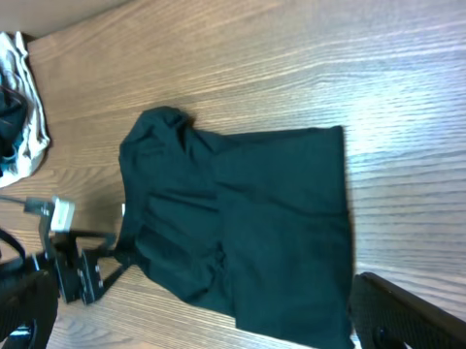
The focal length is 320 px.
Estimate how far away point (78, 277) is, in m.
0.390
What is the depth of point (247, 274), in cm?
38.8
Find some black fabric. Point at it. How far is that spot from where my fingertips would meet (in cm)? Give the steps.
Where the fingertips would meet: at (202, 288), depth ≈ 9.5 cm
Black fabric: at (235, 236), depth ≈ 39.2 cm
Ahead = object depth − fingertip depth = 39.2 − 9.5 = 29.7 cm
Right of the fingertips ≈ 4.0 cm
Down from the fingertips ≈ 4.3 cm
Total distance = √(ahead² + right² + down²) = √(29.7² + 4.0² + 4.3²) = 30.3 cm
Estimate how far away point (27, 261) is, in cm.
38.2
